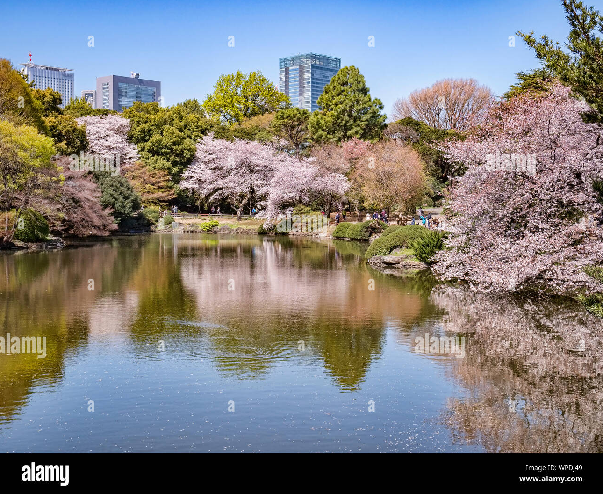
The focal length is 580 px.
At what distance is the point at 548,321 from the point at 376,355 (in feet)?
16.2

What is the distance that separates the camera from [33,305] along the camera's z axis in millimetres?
14938

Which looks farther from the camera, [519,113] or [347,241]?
[347,241]

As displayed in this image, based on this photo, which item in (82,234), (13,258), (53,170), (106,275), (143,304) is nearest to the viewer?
(143,304)

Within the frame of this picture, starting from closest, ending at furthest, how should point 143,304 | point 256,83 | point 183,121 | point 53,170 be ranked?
point 143,304, point 53,170, point 183,121, point 256,83

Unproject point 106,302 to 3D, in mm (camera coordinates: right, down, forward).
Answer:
(-5232, 1485, 15585)

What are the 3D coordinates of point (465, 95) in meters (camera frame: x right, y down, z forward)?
(18.07, -16.73, 64.02)

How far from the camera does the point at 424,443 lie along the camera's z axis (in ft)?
22.6

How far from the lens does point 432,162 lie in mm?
54508

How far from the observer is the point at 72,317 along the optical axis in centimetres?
1369

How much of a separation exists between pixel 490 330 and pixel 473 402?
4.48 meters

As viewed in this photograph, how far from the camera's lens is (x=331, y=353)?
35.4 feet

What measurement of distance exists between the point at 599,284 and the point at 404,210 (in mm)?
30993

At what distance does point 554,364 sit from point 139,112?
55.5 metres

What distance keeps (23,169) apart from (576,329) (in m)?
26.0

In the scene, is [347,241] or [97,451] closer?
[97,451]

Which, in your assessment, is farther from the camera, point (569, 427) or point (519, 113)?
point (519, 113)

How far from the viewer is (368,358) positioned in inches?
413

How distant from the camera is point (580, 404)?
26.2 ft

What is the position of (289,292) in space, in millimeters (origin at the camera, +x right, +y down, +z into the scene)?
(-376, 1372, 17674)

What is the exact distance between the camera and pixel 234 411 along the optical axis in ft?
25.7
